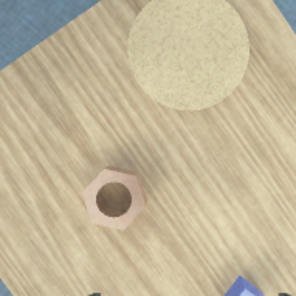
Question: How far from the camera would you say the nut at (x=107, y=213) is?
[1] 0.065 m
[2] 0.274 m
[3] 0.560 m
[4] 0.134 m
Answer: 2

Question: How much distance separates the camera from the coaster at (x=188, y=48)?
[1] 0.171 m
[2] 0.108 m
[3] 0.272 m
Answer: 3

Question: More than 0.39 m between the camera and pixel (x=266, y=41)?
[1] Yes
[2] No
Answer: 2

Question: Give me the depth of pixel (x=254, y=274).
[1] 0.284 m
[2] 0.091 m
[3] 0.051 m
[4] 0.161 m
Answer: 1

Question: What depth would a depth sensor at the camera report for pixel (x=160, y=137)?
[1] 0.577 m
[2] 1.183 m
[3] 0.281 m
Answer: 3

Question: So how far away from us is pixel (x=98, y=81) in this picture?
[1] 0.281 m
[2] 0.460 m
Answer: 1

